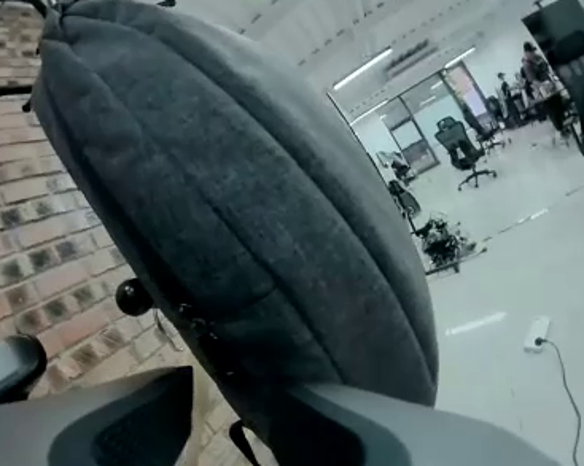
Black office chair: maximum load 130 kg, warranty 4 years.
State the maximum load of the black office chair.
The maximum load of the black office chair is 130 kg.
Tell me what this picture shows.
A tilted view of a large dark grey bag in front of a gripper, with a brick wall on the left and an office area with chairs and people in the background.
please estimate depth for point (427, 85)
4741 millimetres.
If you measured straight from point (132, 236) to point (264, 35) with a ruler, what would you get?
3141 millimetres.
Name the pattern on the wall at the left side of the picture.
Brick pattern with pale joints
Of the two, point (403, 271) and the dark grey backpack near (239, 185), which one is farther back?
Point (403, 271).
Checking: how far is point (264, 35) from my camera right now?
2320 millimetres.
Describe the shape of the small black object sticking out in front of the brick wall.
It is round, like a ball or knob.
